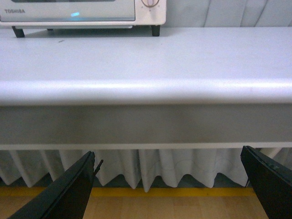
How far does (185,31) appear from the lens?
501 millimetres

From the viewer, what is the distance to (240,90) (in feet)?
0.65

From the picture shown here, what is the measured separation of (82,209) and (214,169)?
0.83 metres

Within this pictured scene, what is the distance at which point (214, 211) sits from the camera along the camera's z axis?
82.5cm

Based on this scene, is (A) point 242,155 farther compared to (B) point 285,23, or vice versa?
(B) point 285,23

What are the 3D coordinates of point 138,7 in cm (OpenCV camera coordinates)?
(-1.7, -22.3, 38.8)

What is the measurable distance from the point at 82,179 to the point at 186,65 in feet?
0.71

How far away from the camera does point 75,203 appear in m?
0.08

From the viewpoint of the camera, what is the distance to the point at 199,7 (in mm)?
476

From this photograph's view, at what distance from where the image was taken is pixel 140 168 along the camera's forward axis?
0.84m

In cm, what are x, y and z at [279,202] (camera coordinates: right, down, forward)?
(5.6, 3.8, 7.5)

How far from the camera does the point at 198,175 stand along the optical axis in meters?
0.85

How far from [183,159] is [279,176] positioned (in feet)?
2.67

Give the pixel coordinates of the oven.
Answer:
[82,12]

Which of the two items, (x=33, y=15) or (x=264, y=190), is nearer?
(x=264, y=190)

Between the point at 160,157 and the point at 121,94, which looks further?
the point at 160,157

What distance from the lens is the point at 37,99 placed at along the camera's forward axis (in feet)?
0.65

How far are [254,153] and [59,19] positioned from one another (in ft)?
1.46

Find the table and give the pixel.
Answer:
[146,59]
